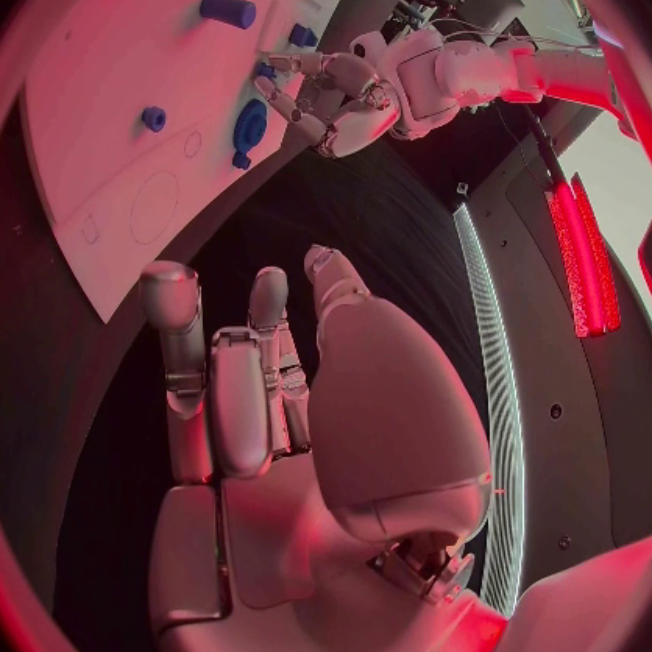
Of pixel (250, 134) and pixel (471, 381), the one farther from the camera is pixel (471, 381).
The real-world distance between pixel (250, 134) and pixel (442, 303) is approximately 1.72 meters.
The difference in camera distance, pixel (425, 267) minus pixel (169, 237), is 1.39 meters.
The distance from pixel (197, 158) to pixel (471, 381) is 1.93 meters.
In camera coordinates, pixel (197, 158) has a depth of 0.17 meters.
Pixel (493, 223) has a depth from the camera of 2.08 meters.
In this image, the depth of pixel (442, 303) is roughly 1.57 meters.
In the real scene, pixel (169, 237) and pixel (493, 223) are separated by 3.17 meters, point to point.
